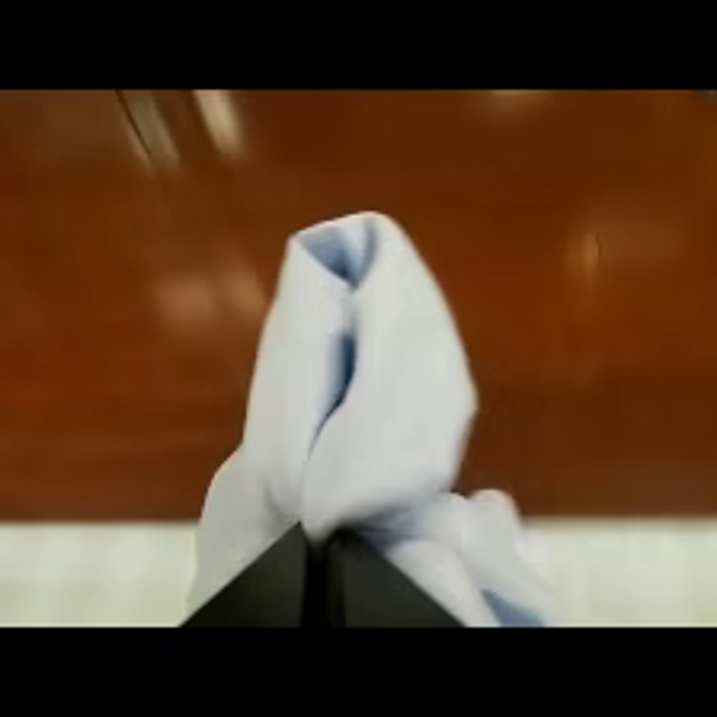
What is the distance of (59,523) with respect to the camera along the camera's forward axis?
29.63 inches

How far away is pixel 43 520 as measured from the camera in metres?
0.77
